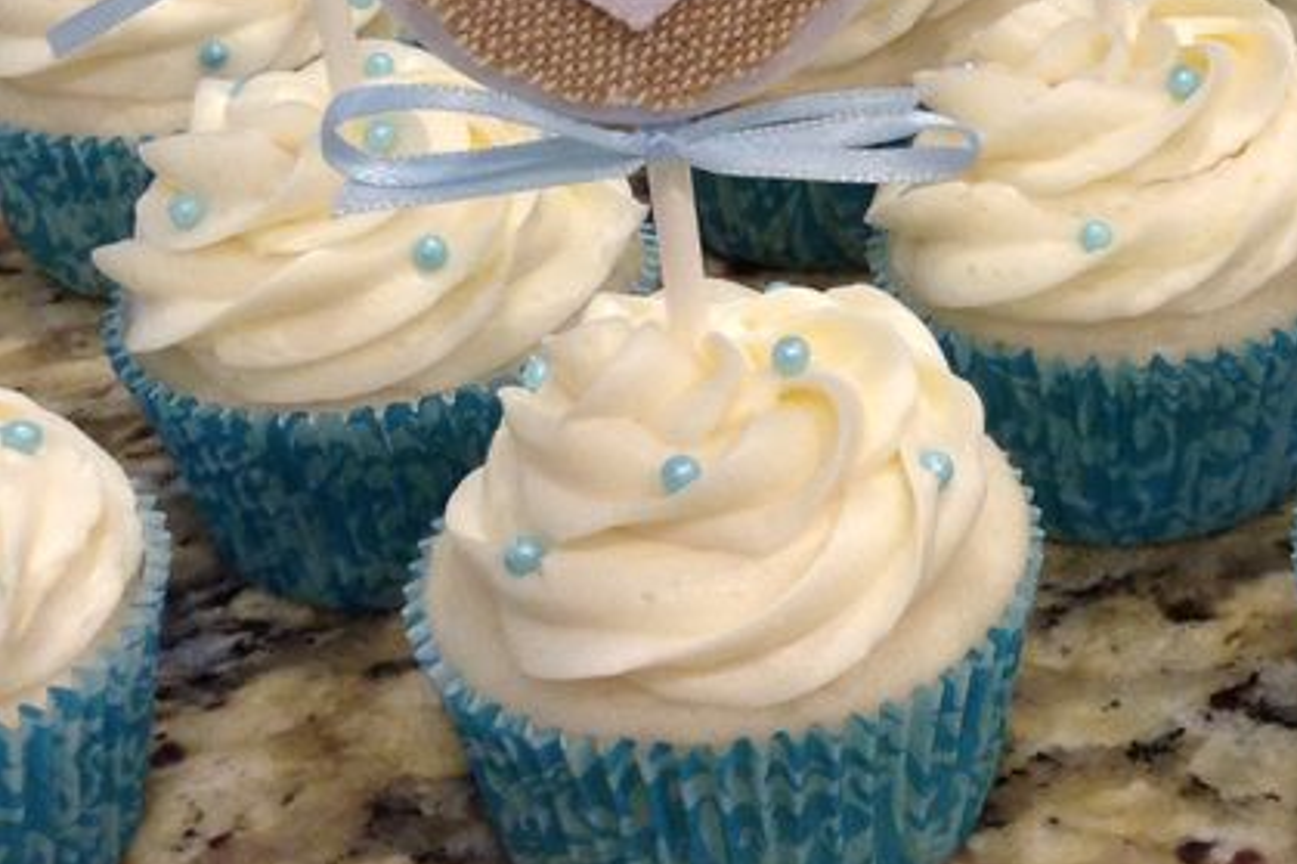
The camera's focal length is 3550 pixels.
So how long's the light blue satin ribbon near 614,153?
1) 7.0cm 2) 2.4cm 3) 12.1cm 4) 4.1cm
1
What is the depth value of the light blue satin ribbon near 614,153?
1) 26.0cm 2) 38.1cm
2
